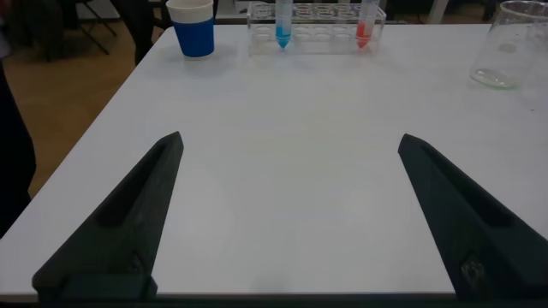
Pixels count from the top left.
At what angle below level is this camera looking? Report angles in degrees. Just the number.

44

